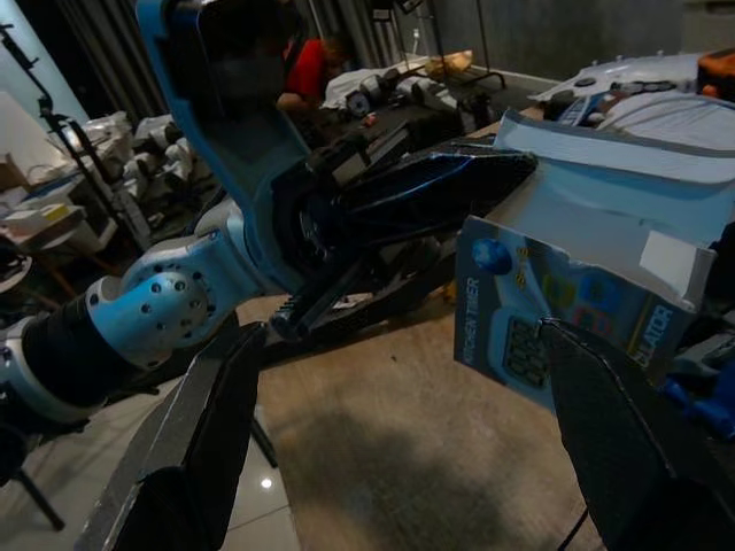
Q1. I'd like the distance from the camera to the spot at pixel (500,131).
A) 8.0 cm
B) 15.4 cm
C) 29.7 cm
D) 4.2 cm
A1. B

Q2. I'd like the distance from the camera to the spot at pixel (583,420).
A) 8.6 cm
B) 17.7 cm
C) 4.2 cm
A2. A

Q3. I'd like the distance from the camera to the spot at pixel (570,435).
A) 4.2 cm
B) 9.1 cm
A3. B

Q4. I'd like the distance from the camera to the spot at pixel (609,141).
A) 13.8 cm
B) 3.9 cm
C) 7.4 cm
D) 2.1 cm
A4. A

